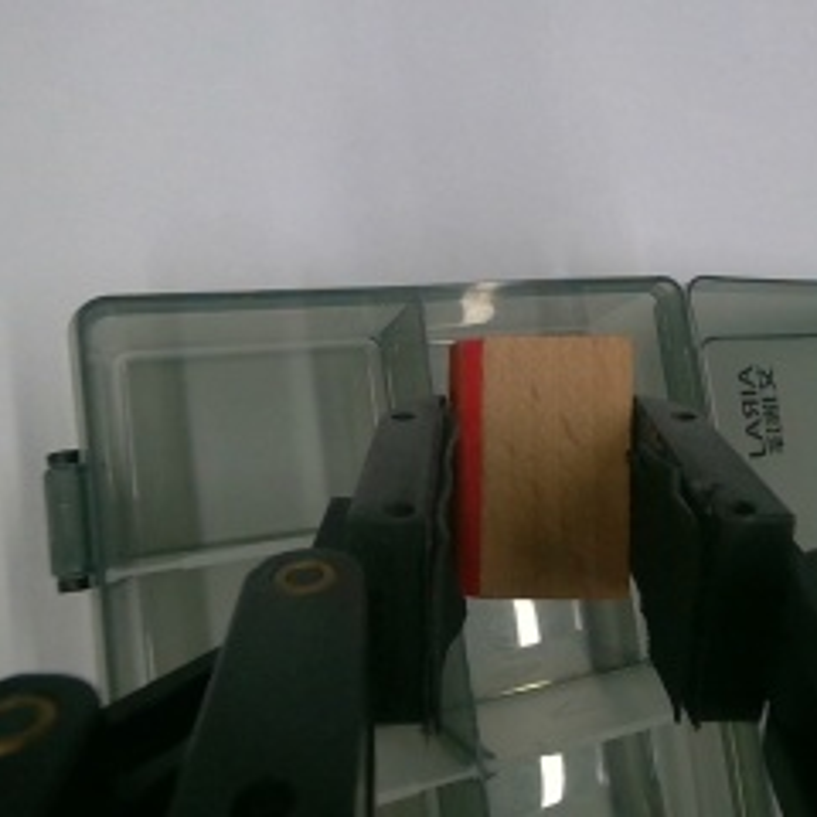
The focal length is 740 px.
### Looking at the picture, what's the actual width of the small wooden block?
2 centimeters

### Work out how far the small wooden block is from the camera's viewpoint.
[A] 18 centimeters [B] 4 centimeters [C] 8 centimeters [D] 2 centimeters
C

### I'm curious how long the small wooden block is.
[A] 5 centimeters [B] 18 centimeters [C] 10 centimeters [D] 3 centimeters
D

